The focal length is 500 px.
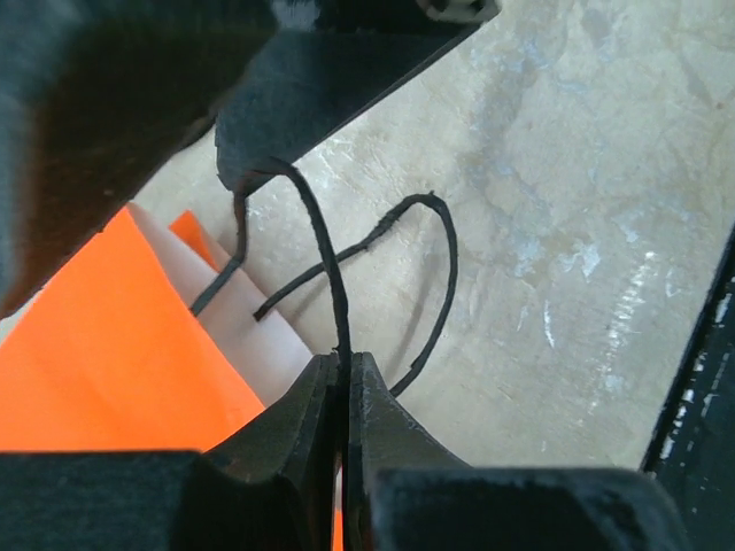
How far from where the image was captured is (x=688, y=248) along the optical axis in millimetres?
236

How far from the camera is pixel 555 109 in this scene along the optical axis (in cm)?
25.3

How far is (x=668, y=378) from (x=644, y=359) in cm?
1.3

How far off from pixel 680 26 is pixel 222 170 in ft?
0.813

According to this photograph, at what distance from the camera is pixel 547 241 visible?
0.245 m

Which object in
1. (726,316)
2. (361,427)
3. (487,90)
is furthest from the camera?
(487,90)

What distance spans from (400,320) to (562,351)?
0.080 meters

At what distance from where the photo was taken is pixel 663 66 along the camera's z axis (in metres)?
0.249

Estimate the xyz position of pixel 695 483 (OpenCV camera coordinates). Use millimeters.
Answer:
(148, 94, 219)

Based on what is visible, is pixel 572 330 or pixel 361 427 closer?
pixel 361 427

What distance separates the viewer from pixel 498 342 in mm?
242

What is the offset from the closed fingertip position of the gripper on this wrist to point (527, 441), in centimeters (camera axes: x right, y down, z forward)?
(8.3, 5.3, 8.6)

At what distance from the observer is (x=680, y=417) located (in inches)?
8.81

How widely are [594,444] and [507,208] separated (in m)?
0.121

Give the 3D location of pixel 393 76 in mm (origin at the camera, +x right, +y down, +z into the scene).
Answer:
(6, -47, 118)

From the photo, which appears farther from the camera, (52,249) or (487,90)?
(487,90)

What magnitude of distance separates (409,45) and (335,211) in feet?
0.496

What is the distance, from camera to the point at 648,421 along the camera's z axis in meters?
0.228

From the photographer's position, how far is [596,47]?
10.01 inches

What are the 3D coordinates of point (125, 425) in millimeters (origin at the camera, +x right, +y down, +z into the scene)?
(-107, 66, 216)

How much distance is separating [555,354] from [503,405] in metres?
0.035

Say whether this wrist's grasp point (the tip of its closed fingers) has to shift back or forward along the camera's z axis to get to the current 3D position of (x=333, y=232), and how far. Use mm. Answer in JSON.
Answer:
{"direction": "forward", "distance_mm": 112}

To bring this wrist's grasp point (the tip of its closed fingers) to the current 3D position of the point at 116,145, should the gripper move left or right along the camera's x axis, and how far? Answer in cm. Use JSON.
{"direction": "left", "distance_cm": 1.8}

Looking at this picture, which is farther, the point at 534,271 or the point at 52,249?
the point at 534,271

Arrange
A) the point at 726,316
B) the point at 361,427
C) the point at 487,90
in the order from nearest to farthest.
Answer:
the point at 361,427, the point at 726,316, the point at 487,90

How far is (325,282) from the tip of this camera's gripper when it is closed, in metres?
0.112

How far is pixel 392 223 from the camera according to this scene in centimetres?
25.6
